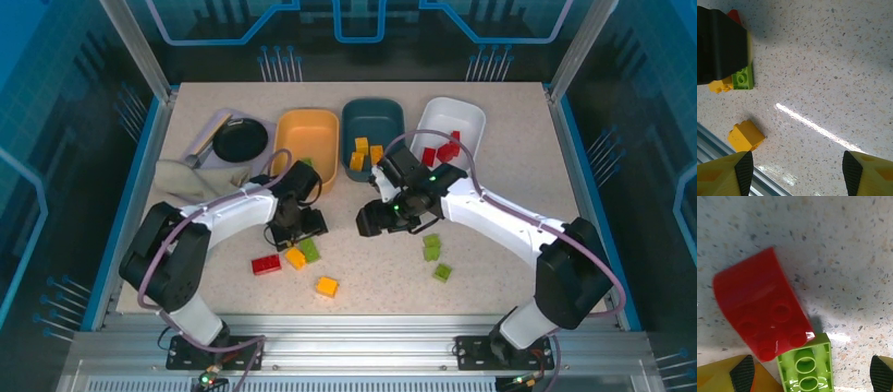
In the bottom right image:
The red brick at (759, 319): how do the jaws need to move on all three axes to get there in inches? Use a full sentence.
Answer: The TCP reaches the red brick at (759, 319) after a tool-frame translation of 1.0 inches left, 1.2 inches up and 0.1 inches back.
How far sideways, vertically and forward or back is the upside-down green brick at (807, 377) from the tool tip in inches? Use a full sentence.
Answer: The displacement from the fingertips to the upside-down green brick at (807, 377) in the end-effector frame is 0.1 inches left, 0.7 inches down and 0.2 inches forward.
